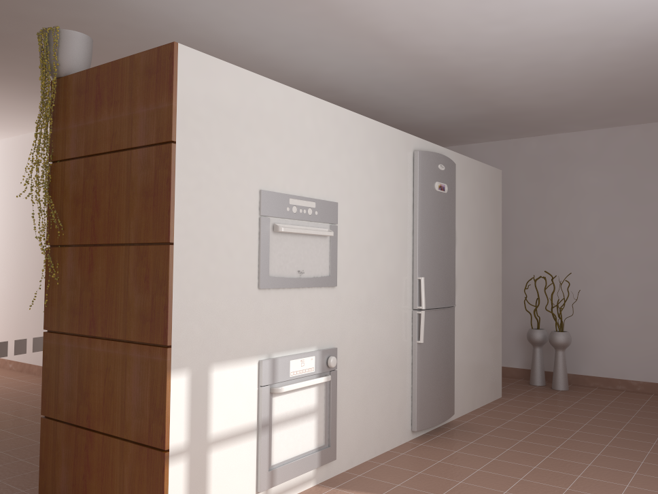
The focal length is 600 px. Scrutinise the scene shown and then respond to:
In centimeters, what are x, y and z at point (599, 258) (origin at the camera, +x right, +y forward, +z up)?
(262, 583, -11)

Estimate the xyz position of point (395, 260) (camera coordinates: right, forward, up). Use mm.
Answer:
(417, 3790, -83)

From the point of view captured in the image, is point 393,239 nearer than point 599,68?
Yes

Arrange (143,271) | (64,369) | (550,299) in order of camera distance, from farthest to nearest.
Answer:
(550,299) > (64,369) > (143,271)

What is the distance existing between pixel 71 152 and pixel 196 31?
3.97 ft

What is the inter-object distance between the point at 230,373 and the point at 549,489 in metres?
1.75

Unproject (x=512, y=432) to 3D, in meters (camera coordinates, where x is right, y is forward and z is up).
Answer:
(1.26, 4.14, -1.27)

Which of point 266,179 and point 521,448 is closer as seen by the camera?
point 266,179

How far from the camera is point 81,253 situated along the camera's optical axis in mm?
2703

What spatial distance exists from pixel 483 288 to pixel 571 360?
1672 millimetres

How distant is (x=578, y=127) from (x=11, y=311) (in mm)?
6117

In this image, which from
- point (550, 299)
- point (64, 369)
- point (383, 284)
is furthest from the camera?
point (550, 299)

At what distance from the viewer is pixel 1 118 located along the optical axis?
5.72m

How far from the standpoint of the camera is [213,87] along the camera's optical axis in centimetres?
255

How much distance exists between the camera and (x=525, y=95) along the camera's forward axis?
4777mm

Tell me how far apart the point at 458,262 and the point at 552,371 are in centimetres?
225

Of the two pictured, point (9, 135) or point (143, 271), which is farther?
point (9, 135)

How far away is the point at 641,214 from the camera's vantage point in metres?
5.63

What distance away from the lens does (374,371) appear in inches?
141

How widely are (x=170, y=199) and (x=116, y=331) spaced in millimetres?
631

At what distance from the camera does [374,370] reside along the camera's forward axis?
11.7ft

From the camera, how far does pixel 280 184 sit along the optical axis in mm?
2895

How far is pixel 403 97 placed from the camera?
488cm
